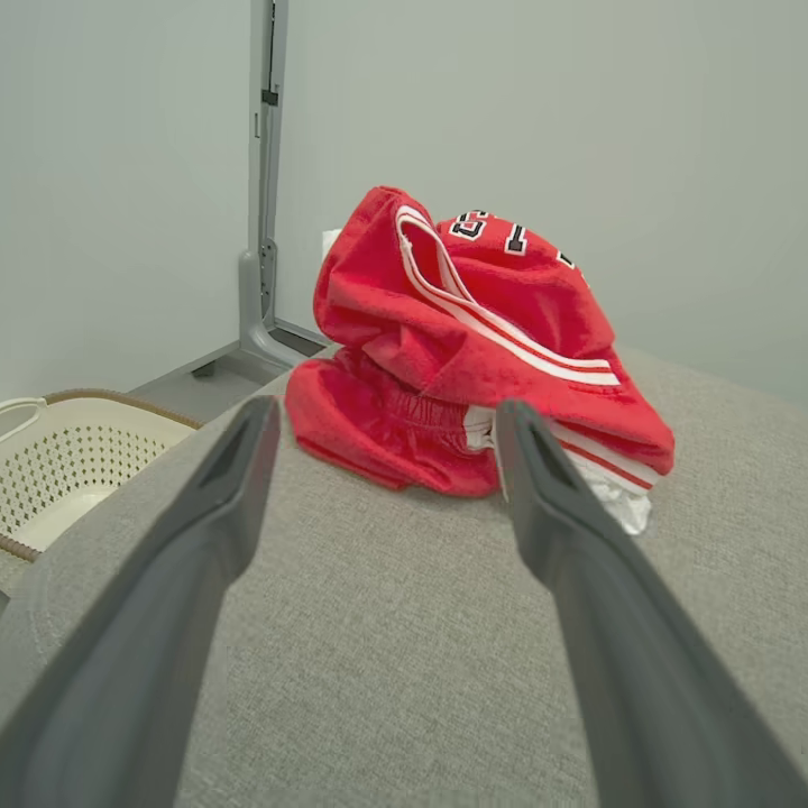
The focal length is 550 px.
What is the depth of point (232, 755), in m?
0.201
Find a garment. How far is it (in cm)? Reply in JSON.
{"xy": [460, 348], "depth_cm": 26.3}
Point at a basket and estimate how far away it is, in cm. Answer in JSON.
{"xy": [45, 476], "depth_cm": 67.5}
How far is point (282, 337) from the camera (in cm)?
113.0
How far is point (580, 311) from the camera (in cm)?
32.9
